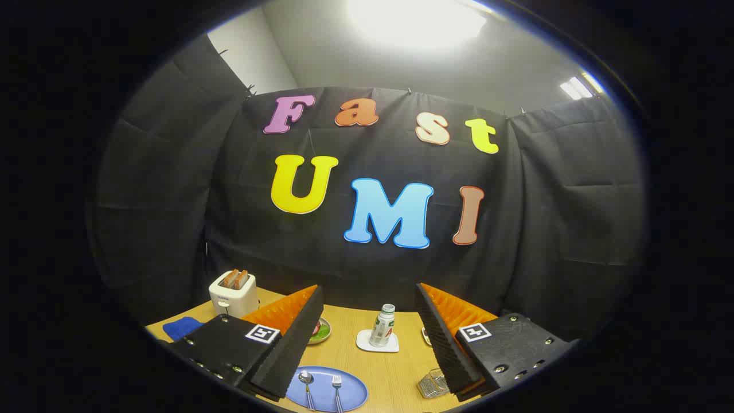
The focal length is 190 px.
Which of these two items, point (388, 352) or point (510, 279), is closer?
point (388, 352)

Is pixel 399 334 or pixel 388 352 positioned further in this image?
pixel 399 334

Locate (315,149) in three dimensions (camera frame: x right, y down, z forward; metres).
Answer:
(-0.252, -0.330, 0.775)

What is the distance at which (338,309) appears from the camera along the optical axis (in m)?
0.691

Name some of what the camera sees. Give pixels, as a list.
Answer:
- worktop (396, 373)
- plate (352, 393)

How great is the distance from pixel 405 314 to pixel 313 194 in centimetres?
70.6

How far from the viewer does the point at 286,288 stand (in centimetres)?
71.9

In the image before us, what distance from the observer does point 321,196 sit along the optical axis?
752mm

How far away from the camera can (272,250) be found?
0.733m

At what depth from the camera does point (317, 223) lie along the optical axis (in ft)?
2.435

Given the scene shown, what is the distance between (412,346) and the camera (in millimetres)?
460

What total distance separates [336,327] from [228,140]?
123.1 cm

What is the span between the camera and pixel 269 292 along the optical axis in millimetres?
701

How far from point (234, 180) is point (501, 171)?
135.2 cm

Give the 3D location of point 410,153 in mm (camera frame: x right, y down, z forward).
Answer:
(168, -303, 768)

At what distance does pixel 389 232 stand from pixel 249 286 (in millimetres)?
562

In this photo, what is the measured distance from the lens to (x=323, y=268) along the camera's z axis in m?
0.725

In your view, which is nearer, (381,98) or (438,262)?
(438,262)
